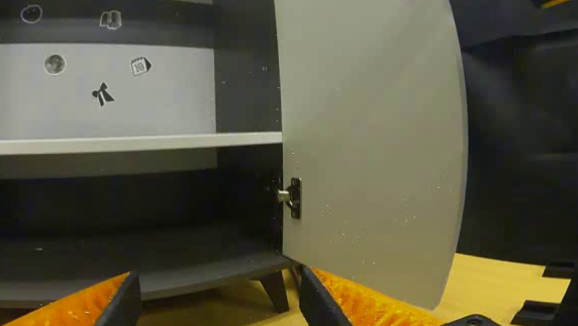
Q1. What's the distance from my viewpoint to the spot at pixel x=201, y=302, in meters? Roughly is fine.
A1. around 0.52m

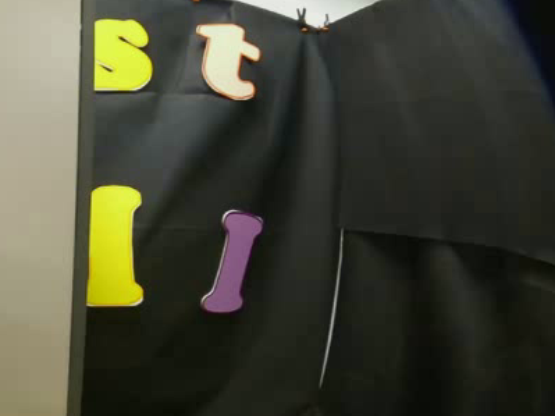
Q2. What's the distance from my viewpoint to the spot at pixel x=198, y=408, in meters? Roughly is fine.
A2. around 1.02m

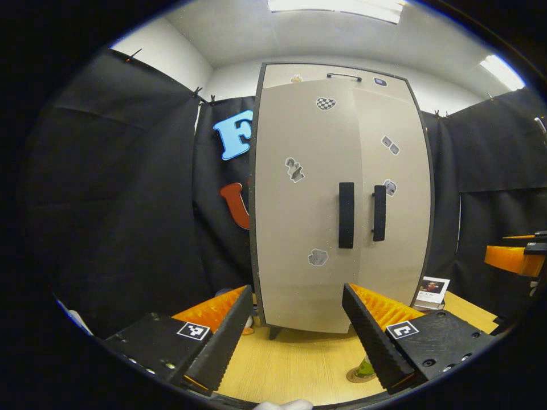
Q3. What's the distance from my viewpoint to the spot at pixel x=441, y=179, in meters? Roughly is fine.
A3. around 0.82m

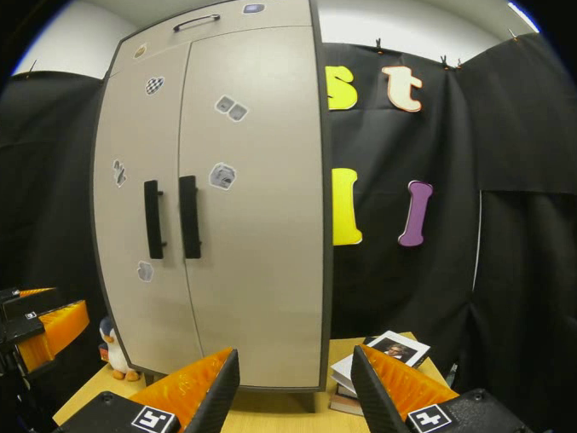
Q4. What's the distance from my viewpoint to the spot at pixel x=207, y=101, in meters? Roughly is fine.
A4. around 0.39m

